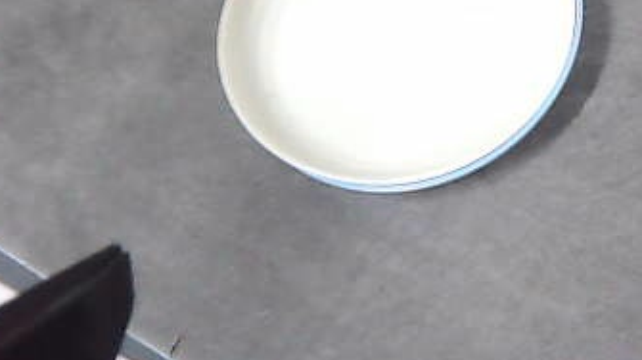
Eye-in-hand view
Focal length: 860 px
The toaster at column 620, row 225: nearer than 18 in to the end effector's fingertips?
I don't see the toaster anywhere in the frame.
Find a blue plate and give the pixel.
column 568, row 14
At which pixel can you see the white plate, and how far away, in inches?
column 397, row 27, 19.7 in
